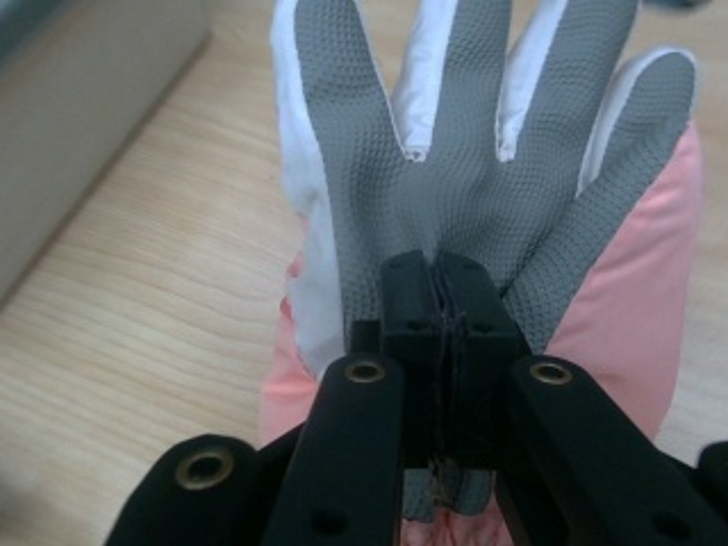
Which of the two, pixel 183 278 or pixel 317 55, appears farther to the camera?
pixel 183 278

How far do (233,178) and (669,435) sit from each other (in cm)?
21.8

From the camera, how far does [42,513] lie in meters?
0.185

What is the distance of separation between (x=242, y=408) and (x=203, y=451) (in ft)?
0.461

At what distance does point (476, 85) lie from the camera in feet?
0.390

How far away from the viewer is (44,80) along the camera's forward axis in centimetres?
21.1

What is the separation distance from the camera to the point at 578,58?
0.118m

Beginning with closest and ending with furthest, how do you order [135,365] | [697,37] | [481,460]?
[481,460], [135,365], [697,37]

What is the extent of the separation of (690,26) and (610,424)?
0.295 m

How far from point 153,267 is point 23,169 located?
0.067 meters

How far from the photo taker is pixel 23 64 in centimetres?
19.9

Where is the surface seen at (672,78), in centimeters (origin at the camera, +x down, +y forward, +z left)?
(-4.6, 11.4, -7.3)

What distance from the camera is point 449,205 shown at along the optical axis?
4.58 inches

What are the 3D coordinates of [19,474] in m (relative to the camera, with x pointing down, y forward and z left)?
(0.077, 0.193, 0.132)

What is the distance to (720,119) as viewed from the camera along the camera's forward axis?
23.2 centimetres

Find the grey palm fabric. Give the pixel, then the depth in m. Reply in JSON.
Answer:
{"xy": [490, 194], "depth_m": 0.121}

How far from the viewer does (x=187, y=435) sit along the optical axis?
0.629 ft

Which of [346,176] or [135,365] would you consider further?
[135,365]
